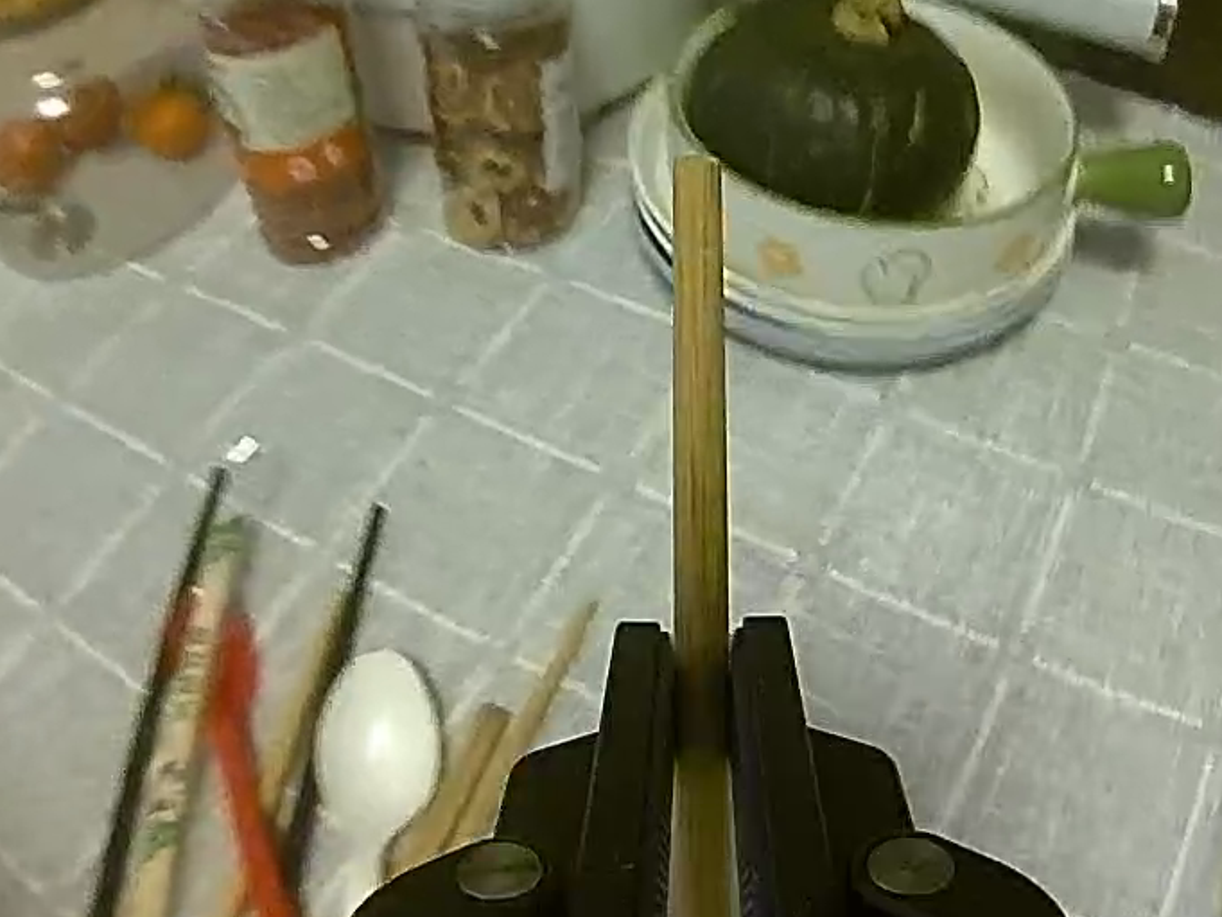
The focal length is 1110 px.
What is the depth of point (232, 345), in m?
0.40
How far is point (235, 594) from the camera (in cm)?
32.7
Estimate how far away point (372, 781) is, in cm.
28.9
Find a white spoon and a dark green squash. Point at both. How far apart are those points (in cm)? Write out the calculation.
White spoon: pixel (375, 751), depth ≈ 29.5 cm
Dark green squash: pixel (824, 94), depth ≈ 34.5 cm
Gap in the image plane ≈ 23.8 cm
Depth gap = 34.5 − 29.5 = 5.0 cm
Distance = √(gap in the image plane² + depth gap²) = √(23.8² + 5.0²) = 24.3 cm
